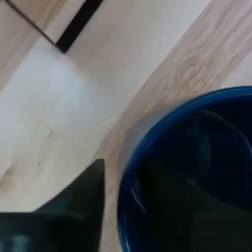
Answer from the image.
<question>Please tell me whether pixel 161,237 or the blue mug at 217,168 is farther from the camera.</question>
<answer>The blue mug at 217,168 is deeper.</answer>
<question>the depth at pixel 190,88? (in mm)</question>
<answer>183 mm or so.</answer>
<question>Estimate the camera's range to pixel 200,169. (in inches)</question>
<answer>6.8 in from the camera.</answer>
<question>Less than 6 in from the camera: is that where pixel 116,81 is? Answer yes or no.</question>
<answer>no</answer>
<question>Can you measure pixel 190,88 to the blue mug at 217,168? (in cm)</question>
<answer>The distance is about 6.3 cm.</answer>
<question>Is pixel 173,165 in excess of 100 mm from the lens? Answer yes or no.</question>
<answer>yes</answer>
